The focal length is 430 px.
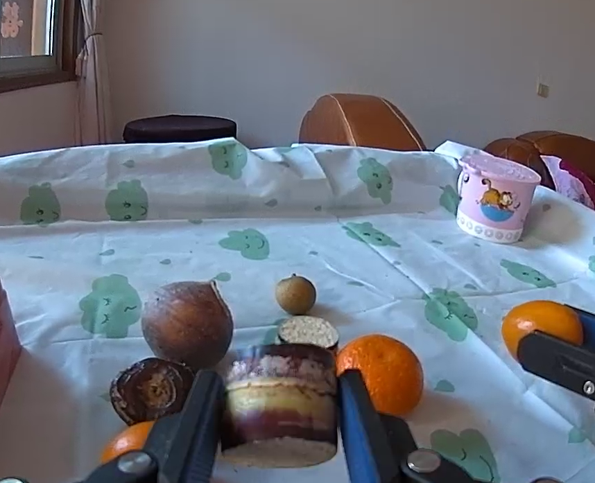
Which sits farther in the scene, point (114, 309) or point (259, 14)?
point (259, 14)

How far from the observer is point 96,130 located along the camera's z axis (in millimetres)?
2132

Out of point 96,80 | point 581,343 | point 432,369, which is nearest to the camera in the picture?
point 581,343

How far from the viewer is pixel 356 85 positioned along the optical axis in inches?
96.87

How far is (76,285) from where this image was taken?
10.96 inches

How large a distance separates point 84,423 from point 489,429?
0.676ft

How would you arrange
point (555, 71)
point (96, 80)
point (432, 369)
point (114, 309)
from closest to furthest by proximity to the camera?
point (432, 369) < point (114, 309) < point (96, 80) < point (555, 71)

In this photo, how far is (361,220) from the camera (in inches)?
18.24

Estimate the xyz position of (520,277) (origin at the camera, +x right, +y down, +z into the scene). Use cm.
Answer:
(22.2, 3.2, 37.9)

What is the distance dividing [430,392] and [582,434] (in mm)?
98

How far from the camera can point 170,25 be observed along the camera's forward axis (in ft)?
7.365

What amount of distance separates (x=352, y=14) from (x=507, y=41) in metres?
1.052

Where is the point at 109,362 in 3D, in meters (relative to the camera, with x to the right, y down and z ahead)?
(-0.104, 0.066, 0.211)

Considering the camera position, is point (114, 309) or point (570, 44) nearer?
point (114, 309)

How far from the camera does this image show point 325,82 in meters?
2.448

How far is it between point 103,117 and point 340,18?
1.500 m

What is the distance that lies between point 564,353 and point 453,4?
9.093ft

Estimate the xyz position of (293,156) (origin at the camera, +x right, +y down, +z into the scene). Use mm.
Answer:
(-4, -102, 500)

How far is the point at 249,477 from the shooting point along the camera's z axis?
0.158m

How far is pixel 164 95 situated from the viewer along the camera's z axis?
2395mm

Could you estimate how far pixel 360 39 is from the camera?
7.711 ft

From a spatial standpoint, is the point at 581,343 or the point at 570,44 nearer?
the point at 581,343

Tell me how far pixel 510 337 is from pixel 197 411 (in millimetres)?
141
